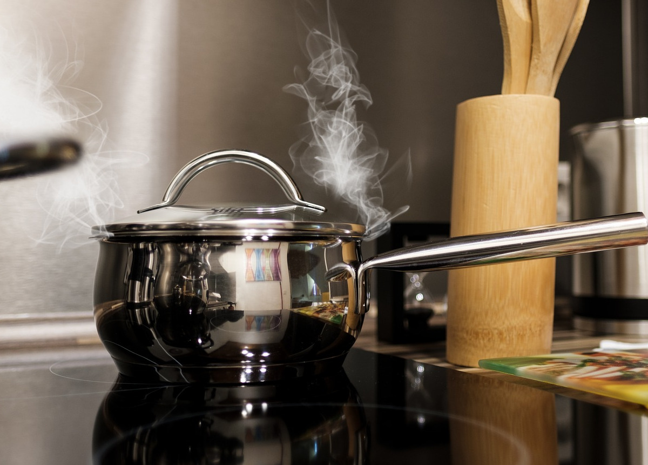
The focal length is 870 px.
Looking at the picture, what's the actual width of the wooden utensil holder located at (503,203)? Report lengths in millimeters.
Around 73 mm, I'd say.
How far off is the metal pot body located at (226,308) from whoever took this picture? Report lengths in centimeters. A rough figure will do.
Estimated at 51 cm.
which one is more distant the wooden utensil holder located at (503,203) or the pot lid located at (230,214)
Farther: the wooden utensil holder
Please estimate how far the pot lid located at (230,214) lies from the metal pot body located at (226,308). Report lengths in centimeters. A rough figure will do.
Roughly 6 cm.
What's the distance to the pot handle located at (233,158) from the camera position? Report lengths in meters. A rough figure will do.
The depth is 0.58 m.
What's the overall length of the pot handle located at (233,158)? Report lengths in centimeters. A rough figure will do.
About 12 cm.
